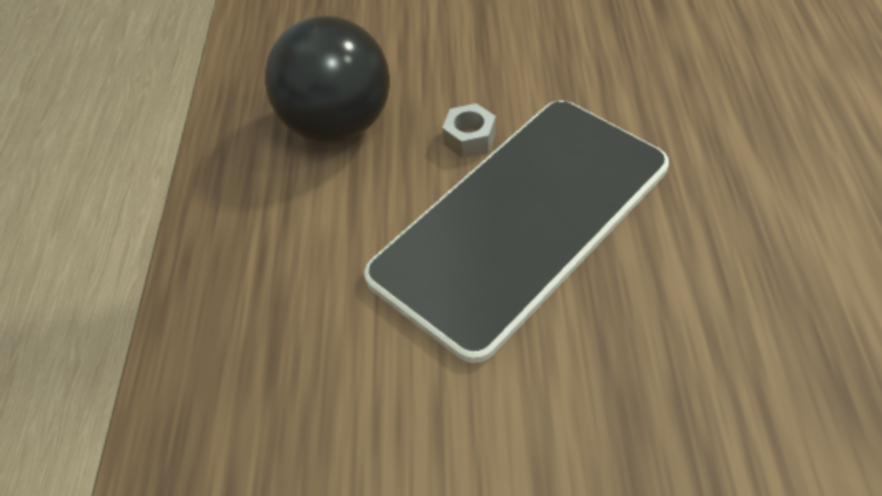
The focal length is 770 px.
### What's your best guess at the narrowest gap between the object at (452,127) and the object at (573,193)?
0.2 inches

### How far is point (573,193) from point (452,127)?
3.0 inches

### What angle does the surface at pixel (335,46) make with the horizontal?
25°

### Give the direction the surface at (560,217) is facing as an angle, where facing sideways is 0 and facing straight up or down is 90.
90°

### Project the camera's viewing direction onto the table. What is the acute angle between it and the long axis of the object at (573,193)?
47°

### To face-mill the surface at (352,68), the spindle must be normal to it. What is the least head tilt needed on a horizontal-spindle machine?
41°

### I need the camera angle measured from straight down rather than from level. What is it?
37°

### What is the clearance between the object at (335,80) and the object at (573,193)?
2.3 inches

